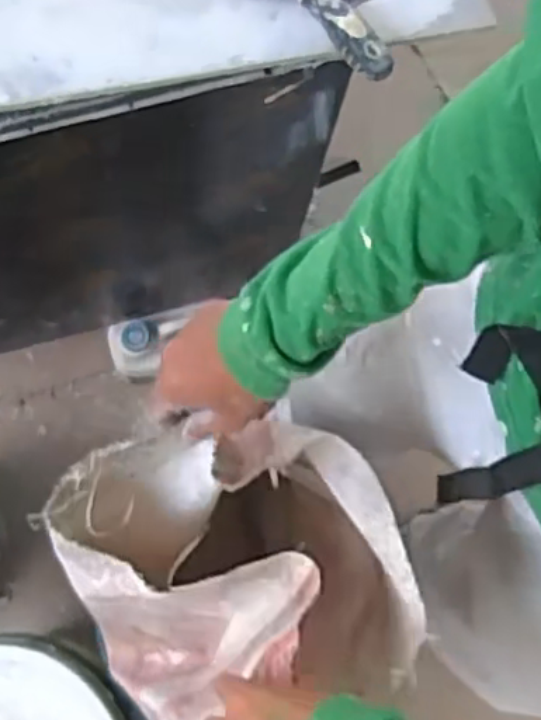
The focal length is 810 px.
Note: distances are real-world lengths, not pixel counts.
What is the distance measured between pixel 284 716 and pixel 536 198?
13.27 inches

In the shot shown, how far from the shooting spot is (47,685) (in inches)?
37.29

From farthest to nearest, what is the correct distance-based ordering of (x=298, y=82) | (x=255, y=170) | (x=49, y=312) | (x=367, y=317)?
(x=49, y=312) > (x=255, y=170) > (x=298, y=82) > (x=367, y=317)

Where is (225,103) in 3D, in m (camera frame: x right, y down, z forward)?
(-0.040, -0.231, 0.699)

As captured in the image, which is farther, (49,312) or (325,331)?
(49,312)

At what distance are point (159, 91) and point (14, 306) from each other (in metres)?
0.459

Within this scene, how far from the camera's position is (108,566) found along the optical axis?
636 millimetres

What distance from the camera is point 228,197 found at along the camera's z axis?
2.943 ft

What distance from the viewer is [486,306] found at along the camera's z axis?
0.617 metres

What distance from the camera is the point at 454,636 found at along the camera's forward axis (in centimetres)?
89.9

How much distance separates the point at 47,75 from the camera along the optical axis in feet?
2.052

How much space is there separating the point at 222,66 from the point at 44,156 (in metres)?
0.179

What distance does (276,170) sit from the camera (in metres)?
0.870

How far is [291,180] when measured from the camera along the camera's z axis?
90.0cm

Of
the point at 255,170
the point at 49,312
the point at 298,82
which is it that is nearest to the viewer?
the point at 298,82

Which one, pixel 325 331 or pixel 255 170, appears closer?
pixel 325 331

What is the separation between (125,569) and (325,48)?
44.5 centimetres

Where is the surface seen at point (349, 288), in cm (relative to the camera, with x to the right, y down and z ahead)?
(4.5, -4.5, 49.0)

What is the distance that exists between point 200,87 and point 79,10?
0.130 metres

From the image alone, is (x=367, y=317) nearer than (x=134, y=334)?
Yes

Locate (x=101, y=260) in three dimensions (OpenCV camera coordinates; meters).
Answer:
(-0.207, -0.123, 0.967)

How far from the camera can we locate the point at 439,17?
67.9 cm

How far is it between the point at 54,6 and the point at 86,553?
1.489 feet
